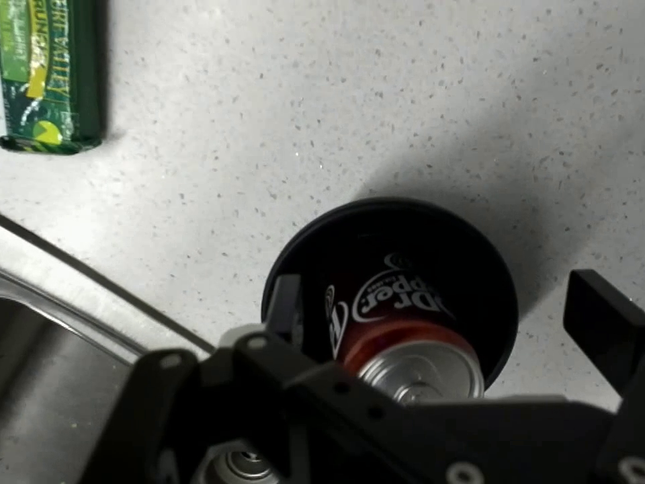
camera range to the surface at (185, 138) - 27.2 cm.
depth diff the surface at (166, 279) - the surface at (345, 30) - 5.9 cm.
depth diff the surface at (179, 226) - the surface at (506, 415) - 20.2 cm.
the surface at (146, 53) camera range - 25.8 cm.
